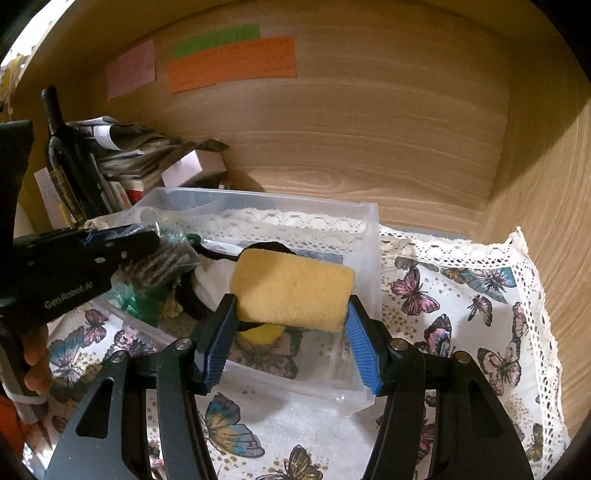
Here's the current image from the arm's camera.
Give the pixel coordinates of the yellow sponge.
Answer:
(291, 290)
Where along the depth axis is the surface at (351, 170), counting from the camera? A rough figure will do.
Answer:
30 centimetres
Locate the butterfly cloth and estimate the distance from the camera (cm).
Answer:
(461, 295), 18 centimetres
